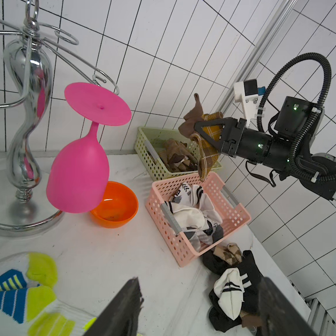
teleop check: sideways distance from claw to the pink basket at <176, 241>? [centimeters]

4.0 cm left

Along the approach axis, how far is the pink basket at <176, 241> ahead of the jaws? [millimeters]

about 293 mm

